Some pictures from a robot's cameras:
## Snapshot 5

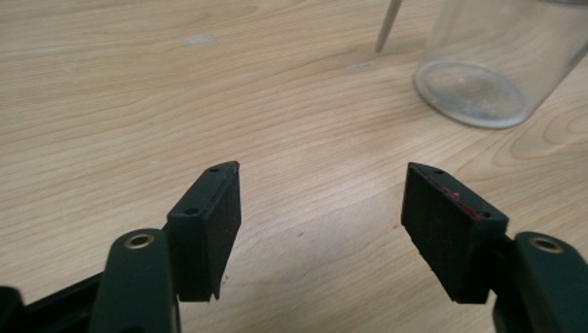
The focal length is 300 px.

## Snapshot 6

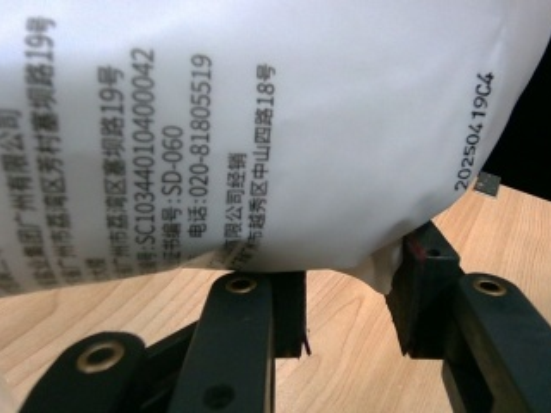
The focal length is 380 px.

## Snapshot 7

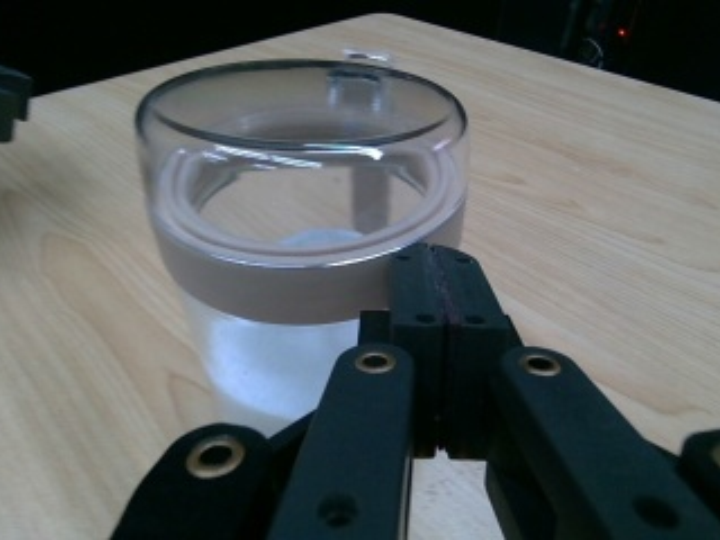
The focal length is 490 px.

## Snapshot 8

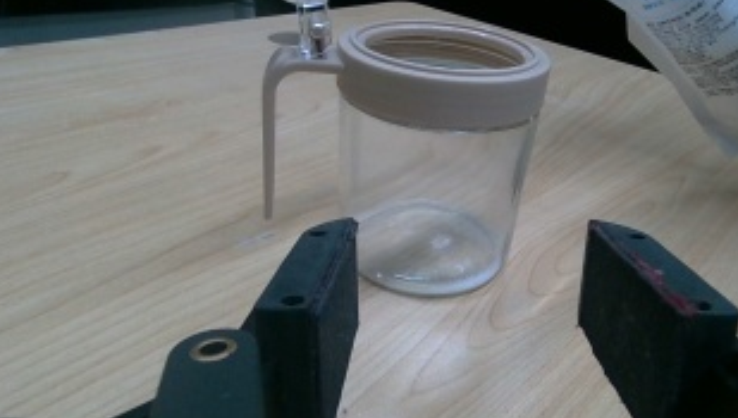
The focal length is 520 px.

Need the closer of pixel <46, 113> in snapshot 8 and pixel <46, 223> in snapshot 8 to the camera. pixel <46, 223> in snapshot 8
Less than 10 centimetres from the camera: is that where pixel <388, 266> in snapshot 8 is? no
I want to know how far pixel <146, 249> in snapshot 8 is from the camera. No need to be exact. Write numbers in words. twenty-four centimetres
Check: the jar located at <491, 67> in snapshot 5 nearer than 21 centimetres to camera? yes
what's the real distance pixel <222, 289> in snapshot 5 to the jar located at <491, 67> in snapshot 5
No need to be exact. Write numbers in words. seventeen centimetres
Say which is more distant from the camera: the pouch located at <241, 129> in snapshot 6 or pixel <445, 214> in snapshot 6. pixel <445, 214> in snapshot 6
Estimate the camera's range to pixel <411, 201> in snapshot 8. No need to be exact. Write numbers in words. nineteen centimetres
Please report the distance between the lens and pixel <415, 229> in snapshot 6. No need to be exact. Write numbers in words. eight centimetres
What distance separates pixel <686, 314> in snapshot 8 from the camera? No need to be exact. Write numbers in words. seven centimetres
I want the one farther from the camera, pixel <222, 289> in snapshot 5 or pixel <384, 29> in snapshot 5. pixel <384, 29> in snapshot 5
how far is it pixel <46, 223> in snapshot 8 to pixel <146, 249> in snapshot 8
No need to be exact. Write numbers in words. five centimetres
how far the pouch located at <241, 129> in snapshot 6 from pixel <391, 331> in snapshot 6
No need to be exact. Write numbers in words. eighteen centimetres
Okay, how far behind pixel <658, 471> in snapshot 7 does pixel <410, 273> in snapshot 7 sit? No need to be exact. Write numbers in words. five centimetres
